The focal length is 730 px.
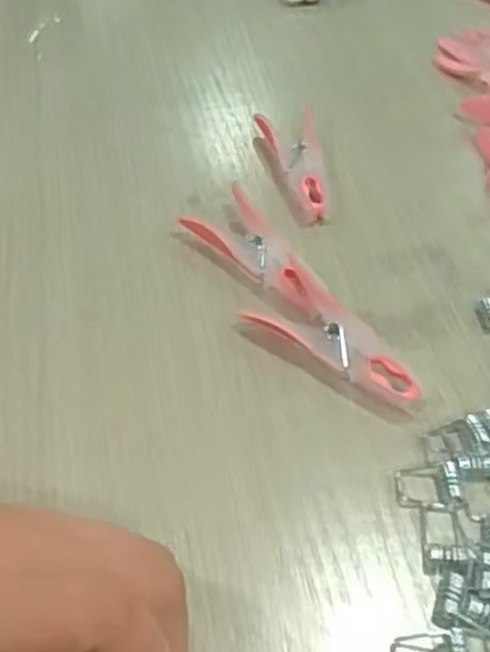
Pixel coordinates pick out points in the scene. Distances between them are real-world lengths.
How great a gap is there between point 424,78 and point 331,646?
32.6 cm

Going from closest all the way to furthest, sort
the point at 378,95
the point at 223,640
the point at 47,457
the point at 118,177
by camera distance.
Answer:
the point at 223,640
the point at 47,457
the point at 118,177
the point at 378,95

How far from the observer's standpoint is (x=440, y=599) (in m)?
0.243

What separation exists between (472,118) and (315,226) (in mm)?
128

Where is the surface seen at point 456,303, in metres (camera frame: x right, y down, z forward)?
(0.094, -0.010, 0.323)

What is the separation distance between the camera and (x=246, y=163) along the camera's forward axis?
37.3 centimetres

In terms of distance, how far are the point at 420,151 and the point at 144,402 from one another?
8.49 inches

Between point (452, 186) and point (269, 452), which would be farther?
point (452, 186)

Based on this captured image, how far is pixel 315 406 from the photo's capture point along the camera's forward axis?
0.291 m

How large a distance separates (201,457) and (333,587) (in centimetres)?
6.6

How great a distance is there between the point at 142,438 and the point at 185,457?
1.9 centimetres

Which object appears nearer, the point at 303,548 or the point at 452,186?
the point at 303,548

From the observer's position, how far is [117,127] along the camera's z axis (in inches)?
15.63

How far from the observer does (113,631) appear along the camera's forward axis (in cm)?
17.2

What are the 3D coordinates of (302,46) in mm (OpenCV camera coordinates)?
(37, -180, 452)

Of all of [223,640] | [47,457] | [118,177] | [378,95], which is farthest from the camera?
[378,95]

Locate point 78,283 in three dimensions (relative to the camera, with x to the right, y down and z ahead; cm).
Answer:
(-7.5, -1.9, 32.8)

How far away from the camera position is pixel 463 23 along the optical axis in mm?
458

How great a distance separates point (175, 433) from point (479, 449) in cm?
11.4

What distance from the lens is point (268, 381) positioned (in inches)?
11.74

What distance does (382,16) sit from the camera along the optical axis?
0.470 m

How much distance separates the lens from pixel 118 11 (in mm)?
464

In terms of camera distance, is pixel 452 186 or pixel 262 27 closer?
pixel 452 186
